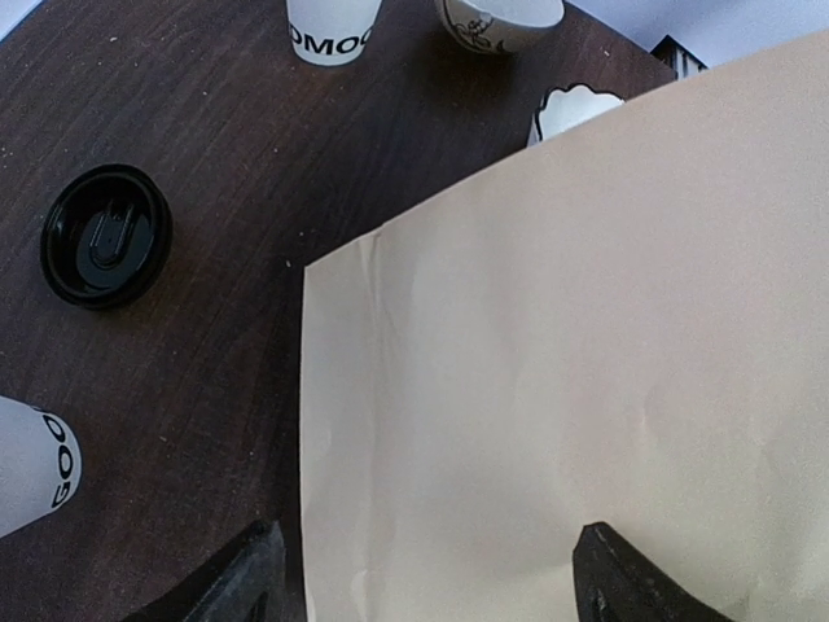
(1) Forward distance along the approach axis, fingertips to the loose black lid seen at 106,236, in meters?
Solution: About 0.157 m.
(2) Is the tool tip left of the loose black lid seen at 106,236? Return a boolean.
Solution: False
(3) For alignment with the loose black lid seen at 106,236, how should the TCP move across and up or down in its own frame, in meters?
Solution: Left 0.202 m / up 0.046 m.
